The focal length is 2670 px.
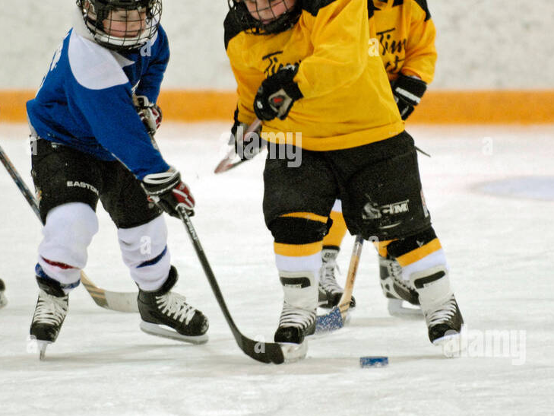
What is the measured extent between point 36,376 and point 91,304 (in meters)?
1.92

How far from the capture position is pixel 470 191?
1240 centimetres

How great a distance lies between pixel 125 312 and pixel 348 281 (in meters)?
0.72

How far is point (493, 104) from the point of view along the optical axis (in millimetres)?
18003

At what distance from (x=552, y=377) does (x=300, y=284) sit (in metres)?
0.76

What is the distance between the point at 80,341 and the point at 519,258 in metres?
2.52

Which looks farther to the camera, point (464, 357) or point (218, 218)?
point (218, 218)

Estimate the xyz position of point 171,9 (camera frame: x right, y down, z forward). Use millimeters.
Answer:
(-726, -1363, 18343)

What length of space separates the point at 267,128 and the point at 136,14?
0.56m

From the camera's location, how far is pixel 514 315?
24.2 feet

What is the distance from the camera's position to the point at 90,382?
238 inches

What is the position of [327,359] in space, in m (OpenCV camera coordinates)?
(0.12, 0.36, 6.45)

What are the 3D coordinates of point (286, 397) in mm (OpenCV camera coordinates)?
(21, 401, 5668)

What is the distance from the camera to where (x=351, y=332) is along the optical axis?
23.4 ft

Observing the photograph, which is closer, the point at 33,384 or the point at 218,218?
the point at 33,384

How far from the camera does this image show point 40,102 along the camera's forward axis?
22.3 ft

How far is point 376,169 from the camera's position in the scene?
6.43 metres

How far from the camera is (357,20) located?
617 cm

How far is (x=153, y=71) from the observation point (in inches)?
273

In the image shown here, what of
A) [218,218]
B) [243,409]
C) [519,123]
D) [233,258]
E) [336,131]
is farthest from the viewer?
[519,123]

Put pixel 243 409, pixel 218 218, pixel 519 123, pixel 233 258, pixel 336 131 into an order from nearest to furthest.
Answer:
pixel 243 409 < pixel 336 131 < pixel 233 258 < pixel 218 218 < pixel 519 123

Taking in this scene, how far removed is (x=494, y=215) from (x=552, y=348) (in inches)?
174

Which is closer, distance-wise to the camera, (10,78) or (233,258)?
(233,258)
